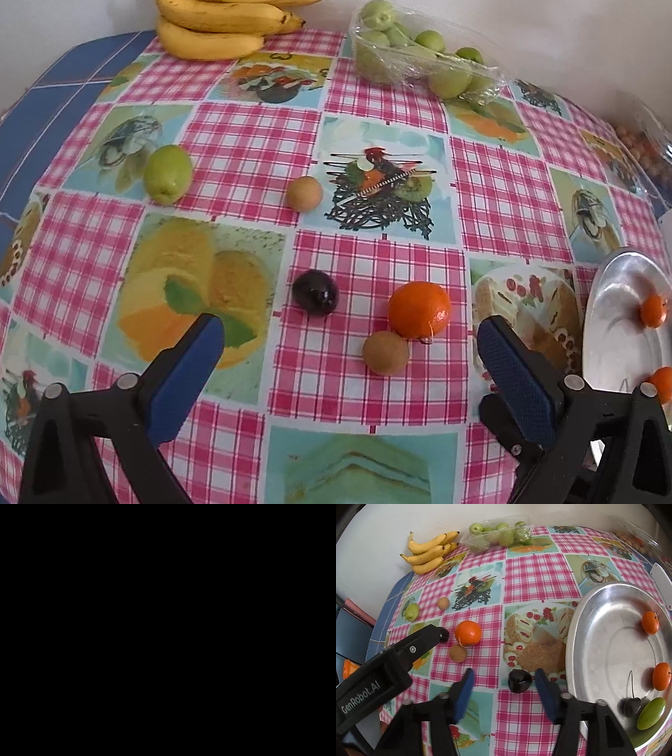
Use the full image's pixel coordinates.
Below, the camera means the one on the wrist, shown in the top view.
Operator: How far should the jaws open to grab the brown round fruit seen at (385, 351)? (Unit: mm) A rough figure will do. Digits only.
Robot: 26
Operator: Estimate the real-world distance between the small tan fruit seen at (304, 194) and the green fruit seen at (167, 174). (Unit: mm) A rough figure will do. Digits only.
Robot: 97
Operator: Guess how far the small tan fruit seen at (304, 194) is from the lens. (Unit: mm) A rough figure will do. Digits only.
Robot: 200
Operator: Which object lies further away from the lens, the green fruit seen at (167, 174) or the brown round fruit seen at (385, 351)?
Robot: green fruit
